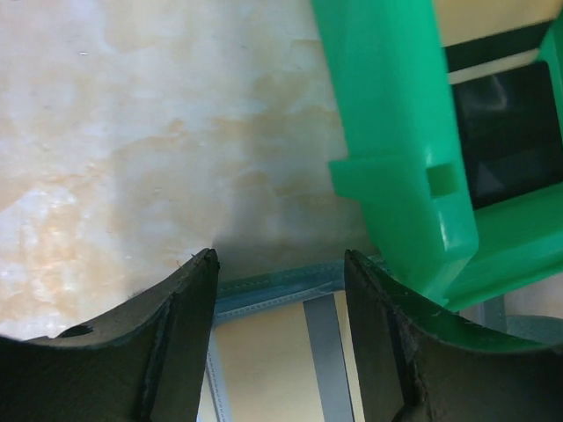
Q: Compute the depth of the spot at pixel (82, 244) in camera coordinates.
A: ~14.7 cm
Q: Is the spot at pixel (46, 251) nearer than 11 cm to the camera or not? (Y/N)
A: N
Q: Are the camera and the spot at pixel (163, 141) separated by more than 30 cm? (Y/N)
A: N
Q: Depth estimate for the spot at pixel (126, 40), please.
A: ~14.2 cm
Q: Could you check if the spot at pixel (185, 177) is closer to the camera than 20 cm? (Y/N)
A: Y
